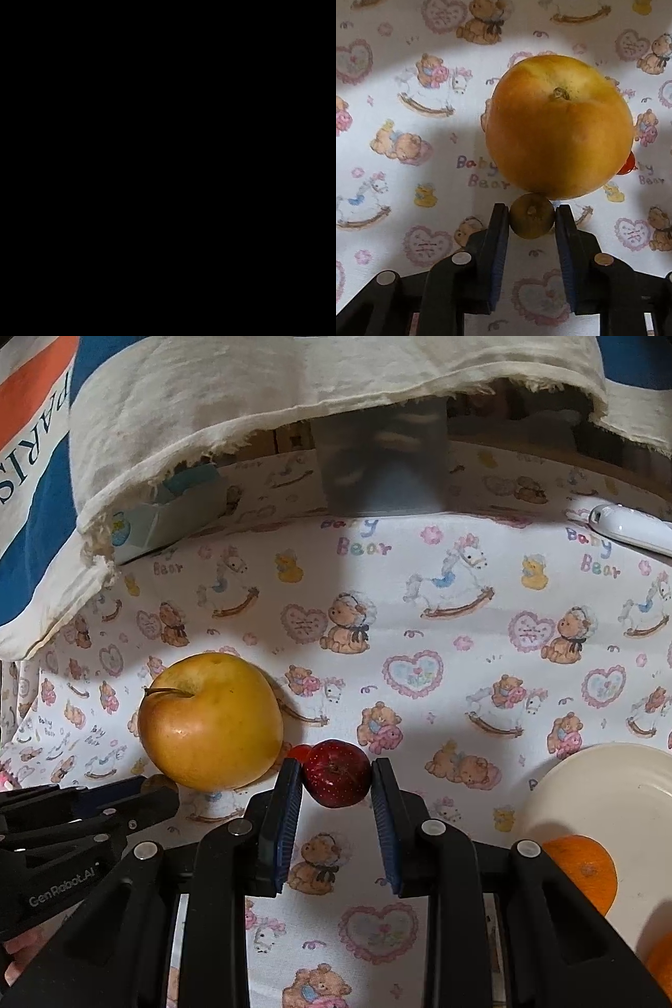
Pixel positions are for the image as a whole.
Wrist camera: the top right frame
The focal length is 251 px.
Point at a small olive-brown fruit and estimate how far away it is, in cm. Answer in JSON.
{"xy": [532, 216], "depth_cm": 11.6}
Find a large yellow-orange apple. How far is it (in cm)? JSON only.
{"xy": [559, 125], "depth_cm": 10.8}
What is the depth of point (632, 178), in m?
0.190
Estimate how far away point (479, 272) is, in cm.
7.2
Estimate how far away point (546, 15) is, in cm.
14.3
